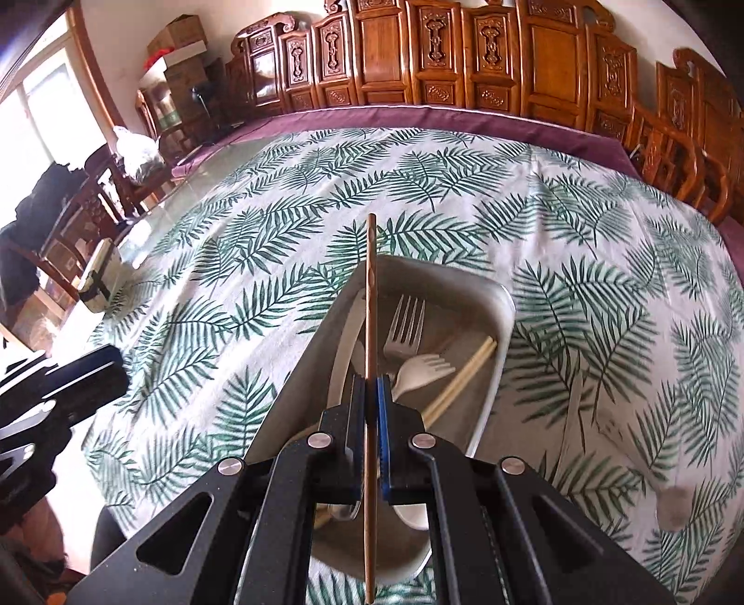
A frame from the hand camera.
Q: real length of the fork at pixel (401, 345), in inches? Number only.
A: 2
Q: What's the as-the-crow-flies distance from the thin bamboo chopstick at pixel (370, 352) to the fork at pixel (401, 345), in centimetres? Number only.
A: 10
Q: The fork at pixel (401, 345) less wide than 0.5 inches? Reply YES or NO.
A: NO
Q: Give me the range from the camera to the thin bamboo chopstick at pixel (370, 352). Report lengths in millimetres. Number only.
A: 135
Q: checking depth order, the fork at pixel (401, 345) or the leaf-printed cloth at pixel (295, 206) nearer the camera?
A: fork
